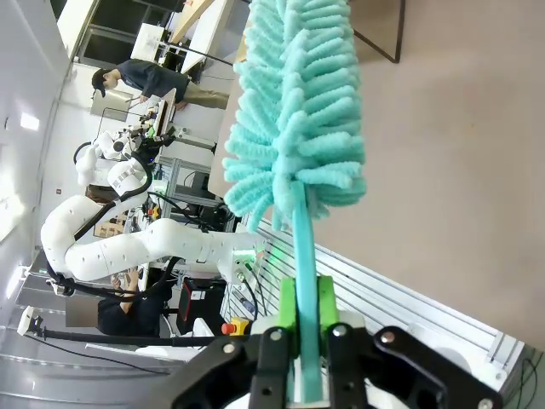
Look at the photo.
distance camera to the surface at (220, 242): 40.7 inches.
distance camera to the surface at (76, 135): 204.3 inches.
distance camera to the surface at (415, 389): 3.3 inches.
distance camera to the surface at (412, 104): 18.3 inches.
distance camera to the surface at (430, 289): 15.6 inches.
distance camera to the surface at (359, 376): 3.2 inches.
